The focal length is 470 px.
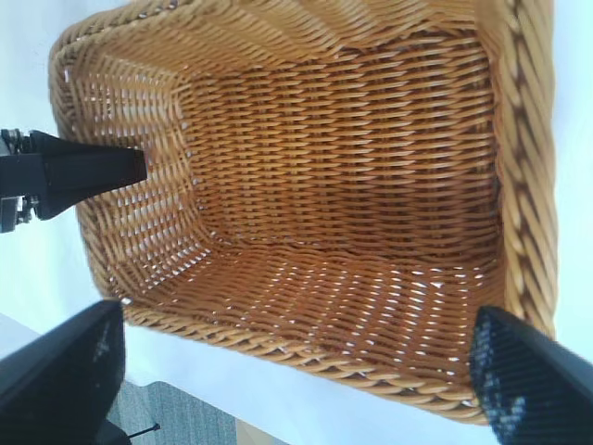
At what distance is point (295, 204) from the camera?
0.312 meters

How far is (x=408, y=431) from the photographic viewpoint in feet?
0.999

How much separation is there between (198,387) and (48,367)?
1.165 ft

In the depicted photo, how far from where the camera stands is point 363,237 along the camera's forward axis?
290 millimetres

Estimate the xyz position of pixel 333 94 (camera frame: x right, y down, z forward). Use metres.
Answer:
(0.020, -0.070, 0.280)

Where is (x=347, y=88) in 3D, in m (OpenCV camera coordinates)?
(0.028, -0.071, 0.274)

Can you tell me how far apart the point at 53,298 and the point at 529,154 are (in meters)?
0.517

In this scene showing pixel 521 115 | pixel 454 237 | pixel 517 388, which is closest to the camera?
pixel 517 388

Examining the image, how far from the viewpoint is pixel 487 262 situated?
0.250 metres

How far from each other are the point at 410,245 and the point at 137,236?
0.619 feet

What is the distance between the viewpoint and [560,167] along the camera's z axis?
0.227 metres

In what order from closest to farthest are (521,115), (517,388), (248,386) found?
(517,388) → (521,115) → (248,386)

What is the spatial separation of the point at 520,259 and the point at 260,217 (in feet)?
0.664

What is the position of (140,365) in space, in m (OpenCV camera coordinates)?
(-0.152, 0.147, 0.458)

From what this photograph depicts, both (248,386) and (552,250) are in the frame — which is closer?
(552,250)

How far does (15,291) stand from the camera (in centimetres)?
56.9

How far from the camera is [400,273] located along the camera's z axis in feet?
0.894

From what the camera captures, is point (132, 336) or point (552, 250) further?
point (132, 336)

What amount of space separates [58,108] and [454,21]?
23.9cm

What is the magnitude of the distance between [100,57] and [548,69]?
25.0cm

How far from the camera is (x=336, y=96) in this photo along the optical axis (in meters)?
0.278

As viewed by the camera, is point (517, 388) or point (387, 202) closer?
point (517, 388)

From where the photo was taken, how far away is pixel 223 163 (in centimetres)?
33.9
